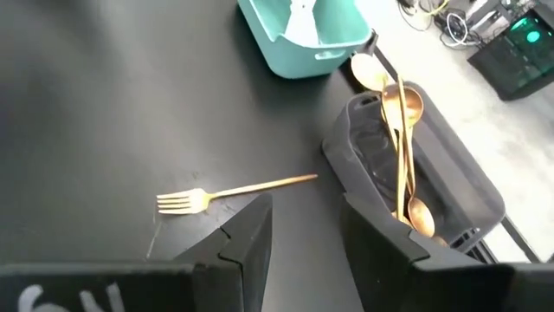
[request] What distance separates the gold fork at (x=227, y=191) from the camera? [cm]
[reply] 31 cm
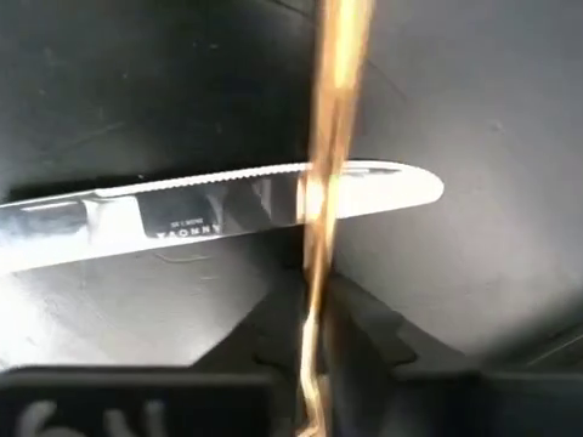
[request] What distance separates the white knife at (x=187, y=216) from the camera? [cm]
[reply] 9 cm
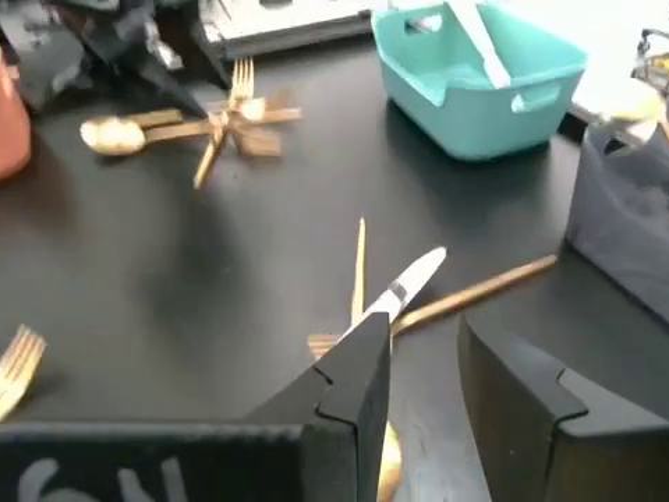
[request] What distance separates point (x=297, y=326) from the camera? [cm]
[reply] 29 cm
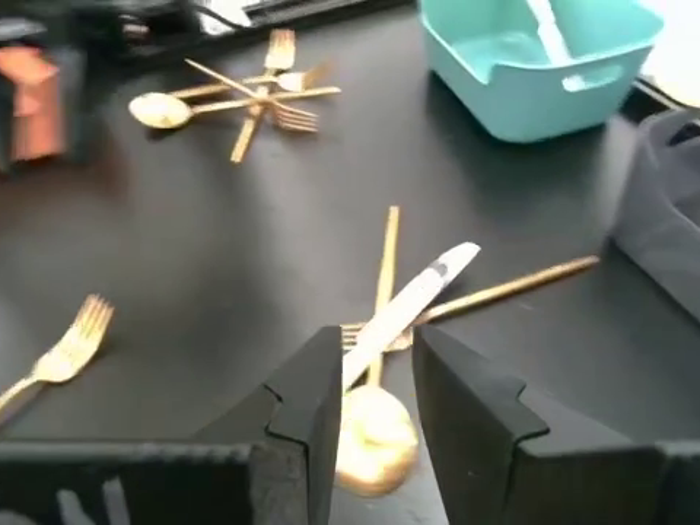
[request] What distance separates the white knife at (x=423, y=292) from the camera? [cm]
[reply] 30 cm
